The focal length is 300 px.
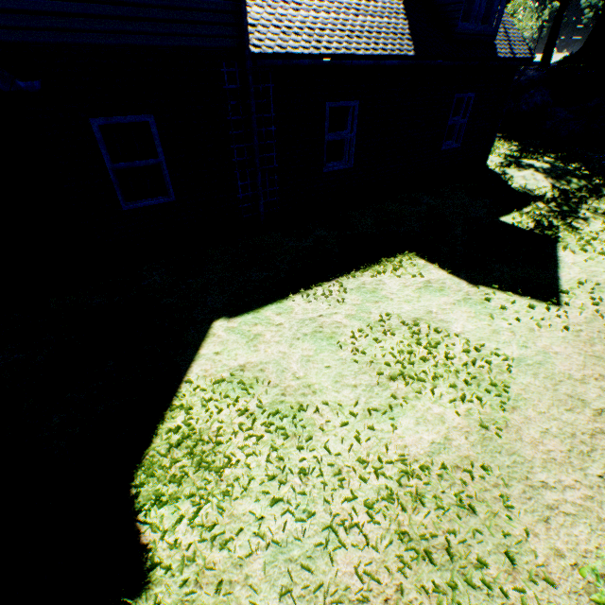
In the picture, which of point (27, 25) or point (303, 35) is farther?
point (303, 35)

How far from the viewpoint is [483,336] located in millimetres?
4816

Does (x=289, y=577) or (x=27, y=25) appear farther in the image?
(x=27, y=25)

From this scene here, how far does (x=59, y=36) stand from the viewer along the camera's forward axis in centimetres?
449

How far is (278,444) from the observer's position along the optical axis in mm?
3422

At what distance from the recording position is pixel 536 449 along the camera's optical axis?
3.39m

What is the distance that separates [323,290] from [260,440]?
2.98m

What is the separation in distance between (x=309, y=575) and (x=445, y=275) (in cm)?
546

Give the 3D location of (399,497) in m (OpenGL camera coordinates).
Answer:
(0.96, -1.94, -3.00)

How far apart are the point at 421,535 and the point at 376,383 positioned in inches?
66.4

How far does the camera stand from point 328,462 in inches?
127

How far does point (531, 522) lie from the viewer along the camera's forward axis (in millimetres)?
2842

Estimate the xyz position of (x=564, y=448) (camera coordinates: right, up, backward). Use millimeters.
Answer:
(2950, -1643, -3402)

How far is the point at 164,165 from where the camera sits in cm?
610

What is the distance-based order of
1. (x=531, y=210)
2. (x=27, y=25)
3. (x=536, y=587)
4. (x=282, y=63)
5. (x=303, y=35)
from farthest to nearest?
(x=531, y=210) > (x=303, y=35) > (x=282, y=63) > (x=27, y=25) > (x=536, y=587)

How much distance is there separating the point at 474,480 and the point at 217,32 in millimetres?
7859

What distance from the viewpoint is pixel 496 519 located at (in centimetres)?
286

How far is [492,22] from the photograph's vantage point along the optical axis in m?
9.32

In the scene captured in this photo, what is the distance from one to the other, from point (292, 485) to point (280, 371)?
149 centimetres

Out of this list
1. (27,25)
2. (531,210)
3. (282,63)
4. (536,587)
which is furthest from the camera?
(531,210)

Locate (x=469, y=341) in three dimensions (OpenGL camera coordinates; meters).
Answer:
(2.59, -0.61, -4.69)

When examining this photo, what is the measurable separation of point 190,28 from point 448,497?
7828mm

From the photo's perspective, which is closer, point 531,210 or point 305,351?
point 305,351
